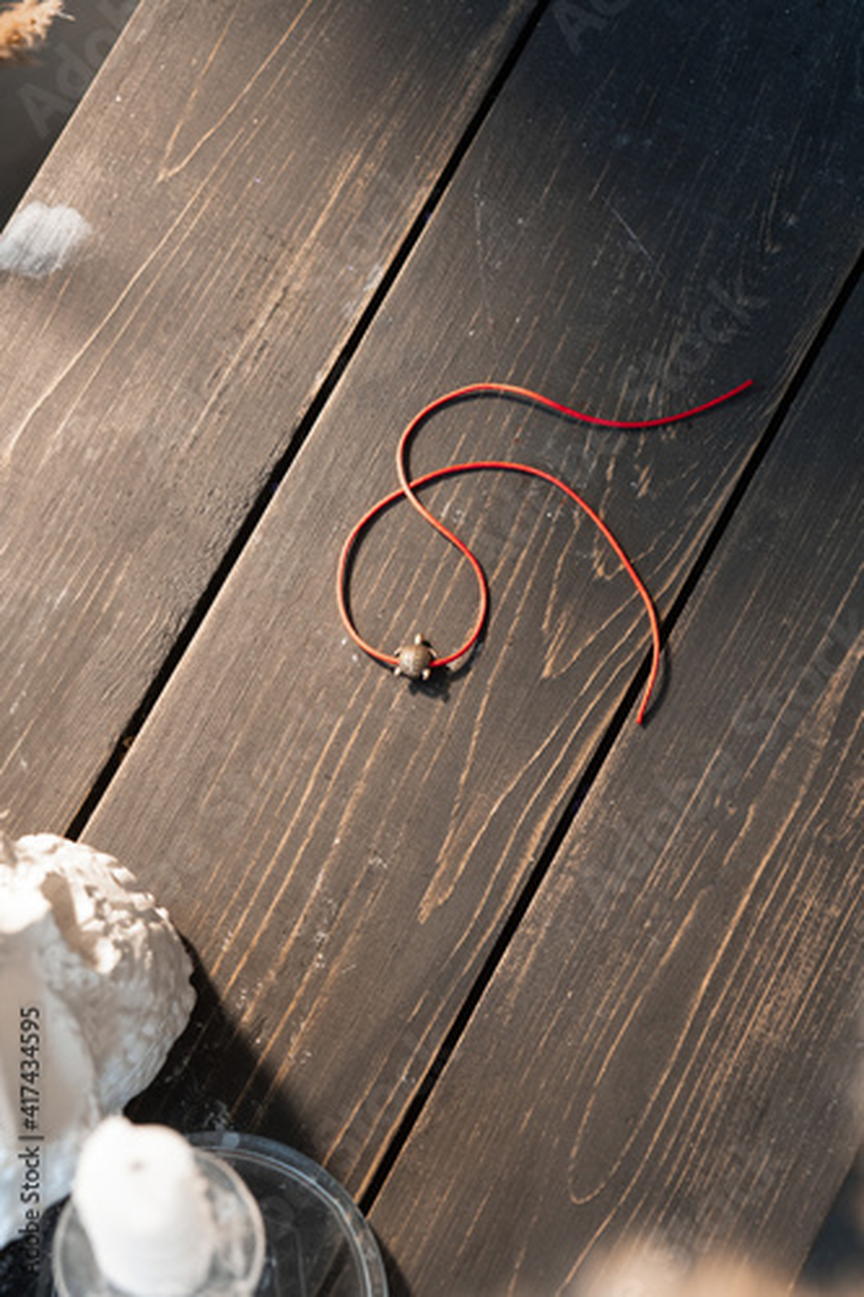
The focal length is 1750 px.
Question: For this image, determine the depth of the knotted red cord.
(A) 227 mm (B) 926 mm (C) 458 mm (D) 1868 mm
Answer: C

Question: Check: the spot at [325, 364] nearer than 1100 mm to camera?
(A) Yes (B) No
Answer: A

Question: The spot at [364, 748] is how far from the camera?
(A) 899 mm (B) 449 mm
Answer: B

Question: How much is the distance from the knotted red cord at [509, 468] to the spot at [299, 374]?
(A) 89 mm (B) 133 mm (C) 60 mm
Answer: C

